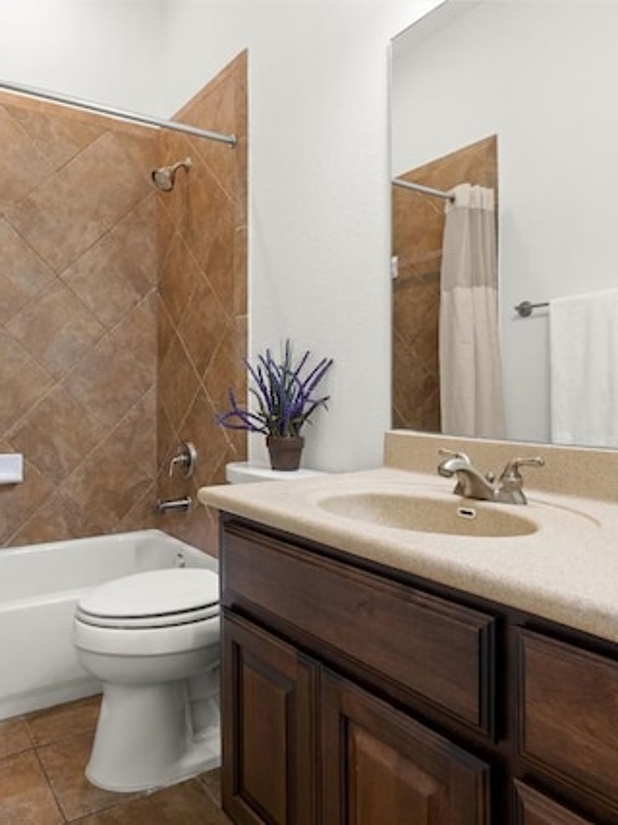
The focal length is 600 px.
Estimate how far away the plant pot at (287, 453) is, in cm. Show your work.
Edge pixels: (266, 446), (304, 446)
Actual size ≈ 11.3 cm
Size in pixels = 304 − 266 = 38 px
Depth = focal length × actual size / size in pixels = 600 × 11.3 / 38 = 178.4 cm
